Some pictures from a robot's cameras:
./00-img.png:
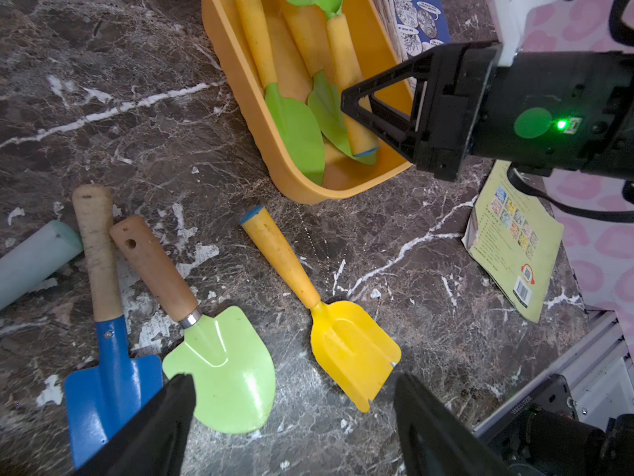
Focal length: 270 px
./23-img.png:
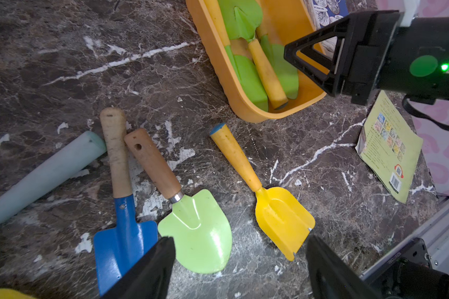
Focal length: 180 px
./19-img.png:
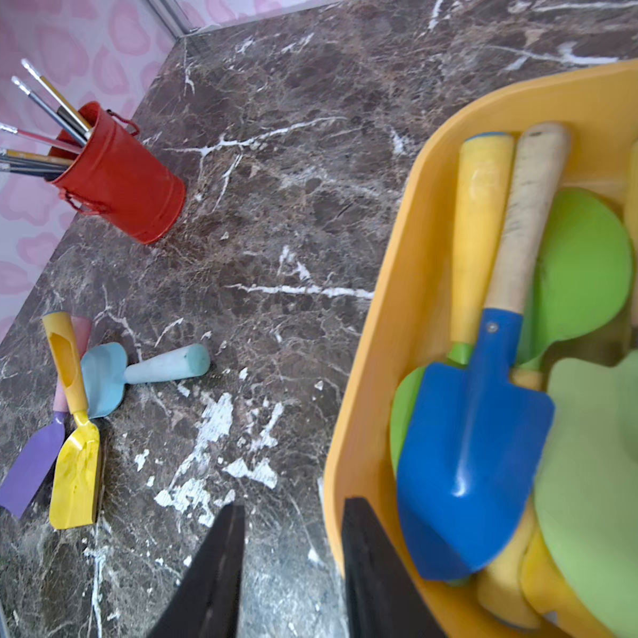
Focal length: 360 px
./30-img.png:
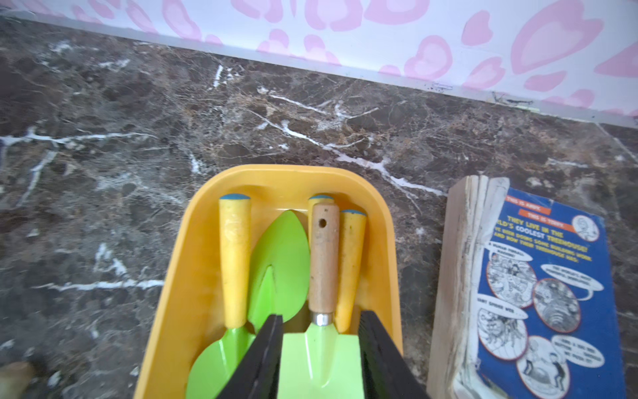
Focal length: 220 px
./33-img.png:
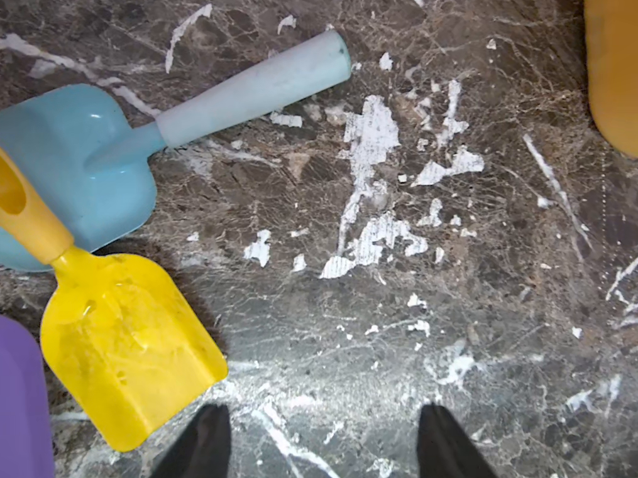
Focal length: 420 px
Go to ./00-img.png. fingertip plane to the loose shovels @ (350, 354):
0.120 metres.
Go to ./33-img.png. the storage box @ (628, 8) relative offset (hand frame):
Right 0.168 metres, up 0.066 metres, forward 0.187 metres.
